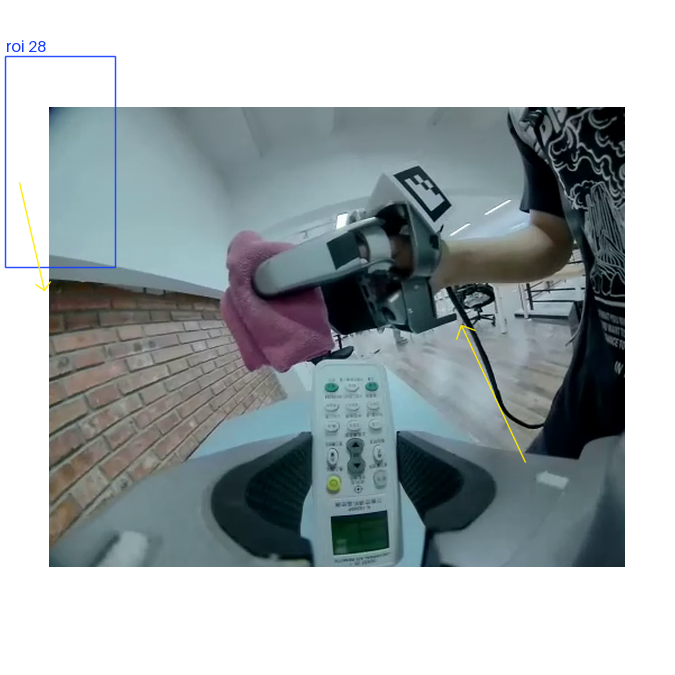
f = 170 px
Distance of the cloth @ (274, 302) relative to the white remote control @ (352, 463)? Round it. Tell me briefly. Straight line: 11 cm.
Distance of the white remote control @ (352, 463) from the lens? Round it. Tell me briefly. Roughly 8 cm.
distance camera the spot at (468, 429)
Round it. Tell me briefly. Around 87 cm.
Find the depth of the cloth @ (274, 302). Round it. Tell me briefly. The cloth @ (274, 302) sits about 12 cm away.
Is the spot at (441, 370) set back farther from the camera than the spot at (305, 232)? no
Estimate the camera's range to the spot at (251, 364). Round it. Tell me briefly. 12 cm.
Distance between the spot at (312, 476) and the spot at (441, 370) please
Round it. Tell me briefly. About 209 cm.
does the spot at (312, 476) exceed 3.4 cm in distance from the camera yes
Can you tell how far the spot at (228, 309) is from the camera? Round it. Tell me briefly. I'd say 12 cm.
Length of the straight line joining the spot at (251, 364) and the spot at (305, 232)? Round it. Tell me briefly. 402 cm or so.
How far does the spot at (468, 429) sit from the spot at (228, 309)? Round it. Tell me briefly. roughly 140 cm
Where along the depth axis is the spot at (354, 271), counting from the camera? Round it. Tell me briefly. That's 12 cm.
